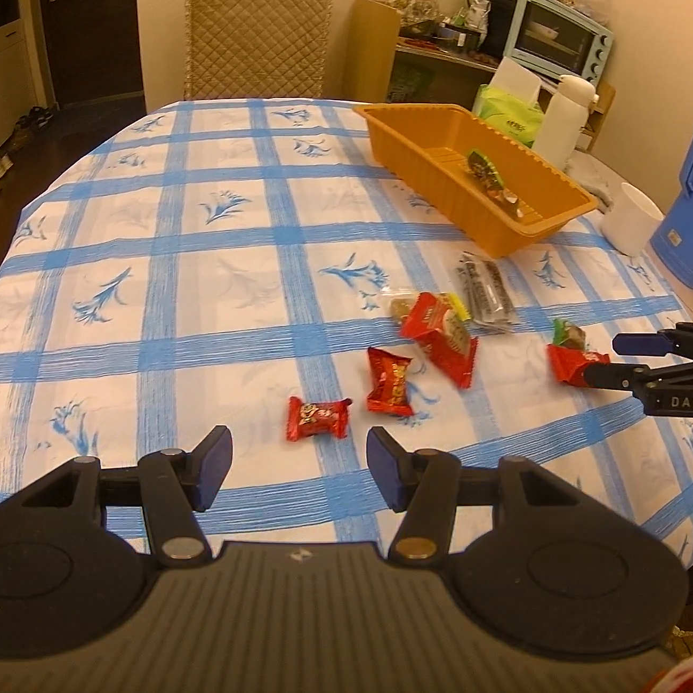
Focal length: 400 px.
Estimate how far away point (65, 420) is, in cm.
24.3
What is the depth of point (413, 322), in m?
0.28
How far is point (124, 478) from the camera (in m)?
0.09
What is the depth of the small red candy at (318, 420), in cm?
25.2
